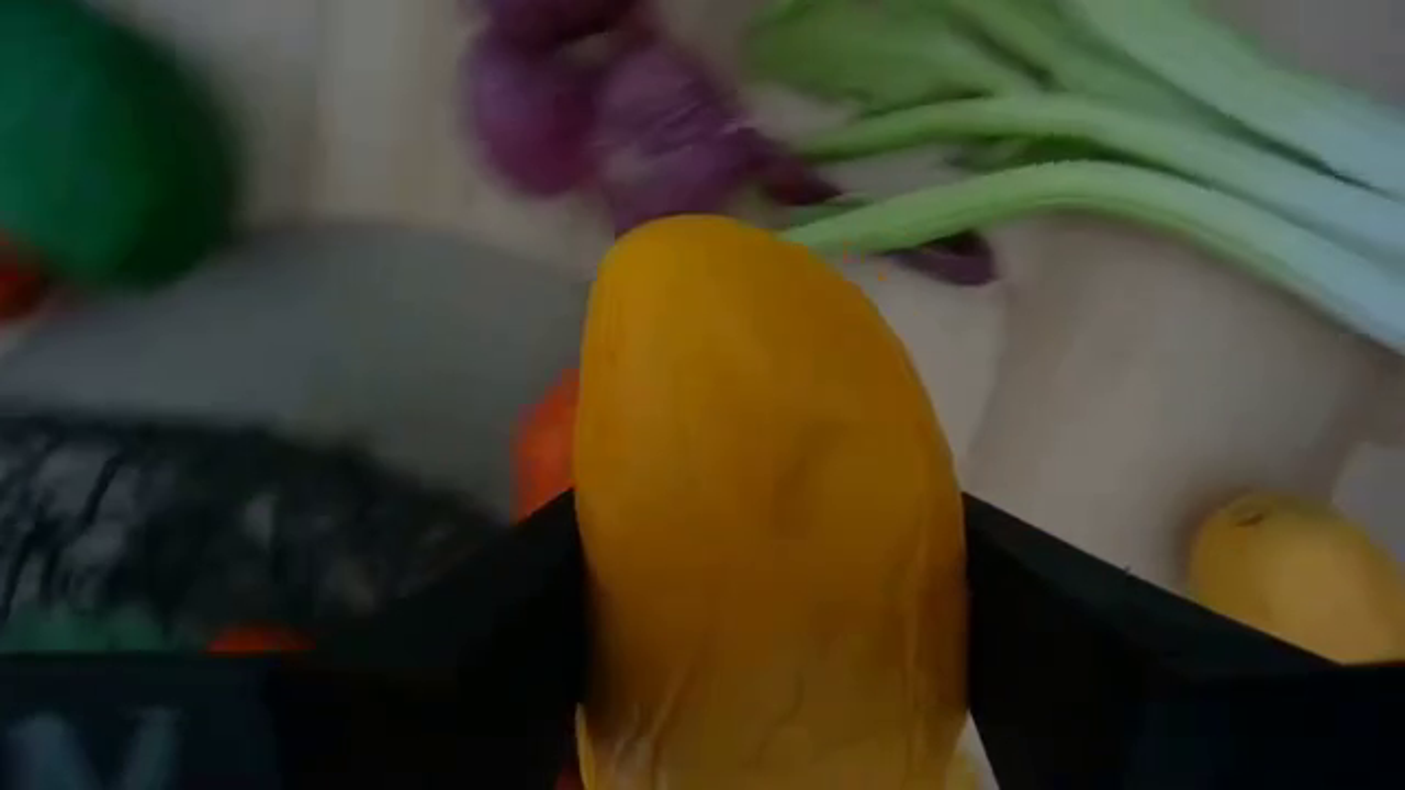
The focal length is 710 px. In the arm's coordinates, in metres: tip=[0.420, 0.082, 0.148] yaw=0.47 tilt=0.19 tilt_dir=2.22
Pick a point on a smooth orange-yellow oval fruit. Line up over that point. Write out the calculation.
Smooth orange-yellow oval fruit: at (767, 505)
Where the gripper would land: (773, 525)
Error right in the image: about -0.003 m
Error up in the image: about 0.012 m
Image right, in the arm's axes = (cos(yaw), sin(yaw)) = (cos(0.47), sin(0.47)) = (0.892, 0.453)
Image up, in the arm's axes = (-sin(yaw), cos(yaw)) = (-0.453, 0.892)
Move = error right * image right + error up * image up = -0.003 * (0.892, 0.453) + 0.012 * (-0.453, 0.892) = (-0.008, 0.009) m
Goal = tip + move = (0.420, 0.082) + (-0.008, 0.009) = (0.412, 0.091) m
Length of the move = sqrt((-0.008)^2 + 0.009^2) = 0.012 m
Lined up already (within 0.02 m)? 0.012 < 0.02, so yes
